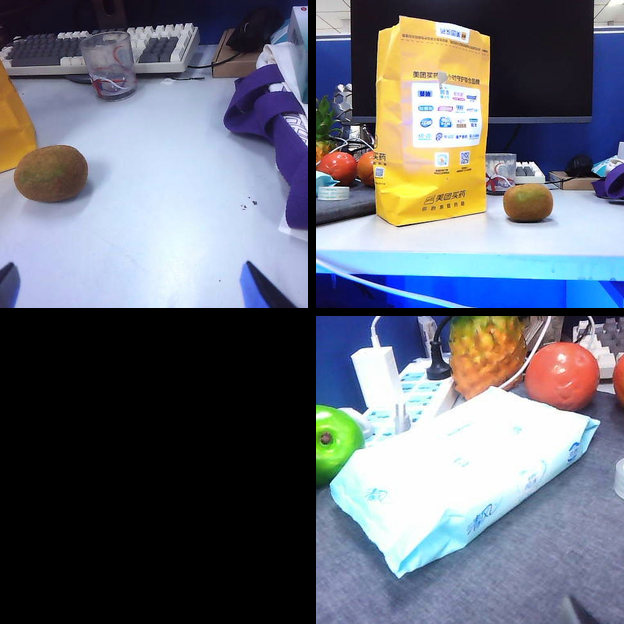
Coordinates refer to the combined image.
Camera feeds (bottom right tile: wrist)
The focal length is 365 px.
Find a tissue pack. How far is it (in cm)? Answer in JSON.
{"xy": [461, 474], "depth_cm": 26.8}
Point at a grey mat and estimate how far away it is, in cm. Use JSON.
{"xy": [579, 565], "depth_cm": 23.8}
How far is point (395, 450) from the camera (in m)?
0.303
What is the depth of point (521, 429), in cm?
31.3
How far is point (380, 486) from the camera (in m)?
0.268
